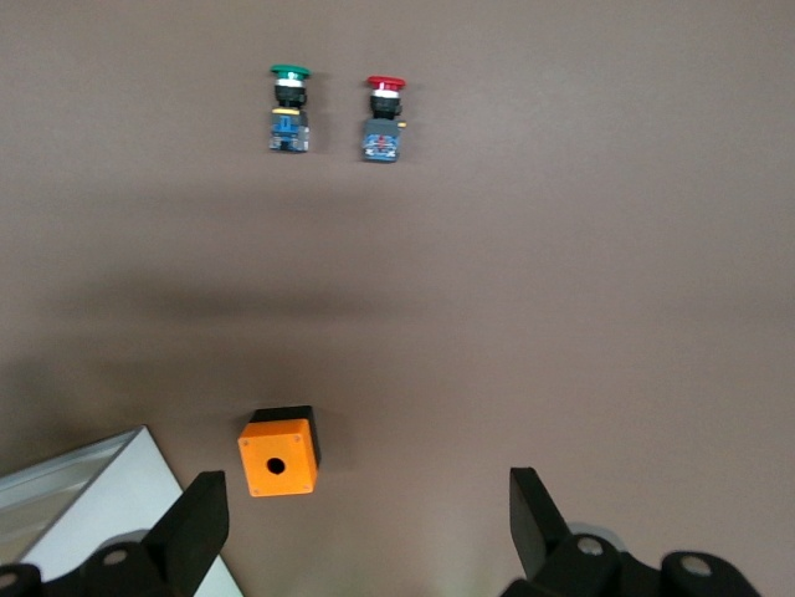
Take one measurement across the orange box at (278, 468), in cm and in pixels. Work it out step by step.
True span ≈ 8.6 cm
Edges: (274, 421), (281, 495)
Apparent span = √((281 − 274)² + (495 − 421)²) = 74 px
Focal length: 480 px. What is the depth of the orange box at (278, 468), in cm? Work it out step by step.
Distance = focal length × true span ÷ apparent span = 480 × 8.6 ÷ 74 = 55.8 cm
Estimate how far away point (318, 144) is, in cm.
49.7
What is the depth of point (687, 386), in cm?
56.7
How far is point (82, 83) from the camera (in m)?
0.482
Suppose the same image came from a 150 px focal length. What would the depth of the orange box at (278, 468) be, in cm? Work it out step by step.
Distance = focal length × true span ÷ apparent span = 150 × 8.6 ÷ 74 = 17.4 cm
